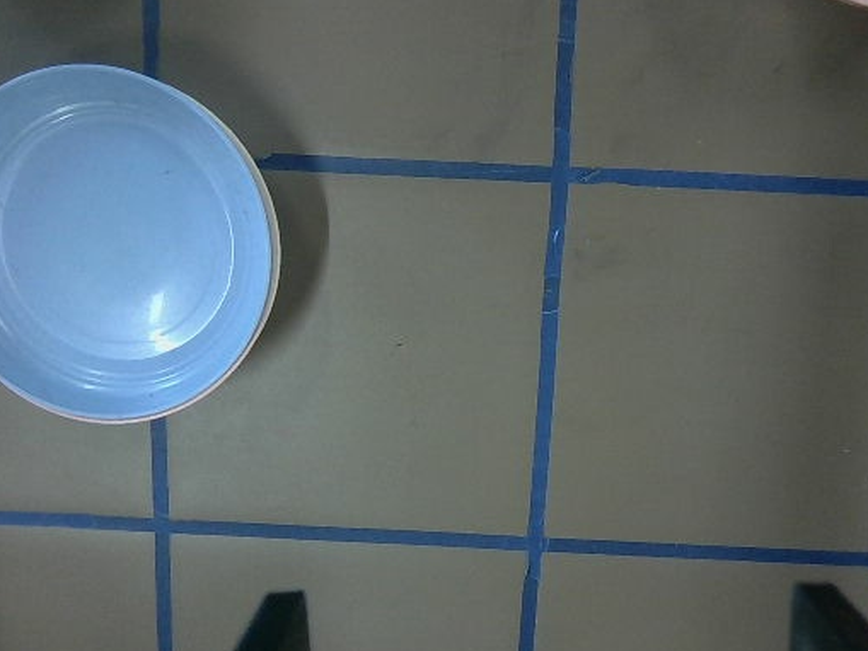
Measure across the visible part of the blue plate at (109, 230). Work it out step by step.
Physical size ≈ 20.4 cm
Edges: (107, 67), (107, 421)
Size in pixels = 421 − 67 = 354 px
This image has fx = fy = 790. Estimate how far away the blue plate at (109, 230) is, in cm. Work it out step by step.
Distance from the camera = focal length × physical size ÷ size in pixels = 790 × 20.4 ÷ 354 = 45.5 cm
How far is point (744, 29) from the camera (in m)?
0.462
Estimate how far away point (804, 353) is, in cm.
49.6
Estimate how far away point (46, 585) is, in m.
0.528
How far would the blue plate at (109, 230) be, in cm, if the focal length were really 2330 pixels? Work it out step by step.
Distance from the camera = focal length × physical size ÷ size in pixels = 2330 × 20.4 ÷ 354 = 134.3 cm
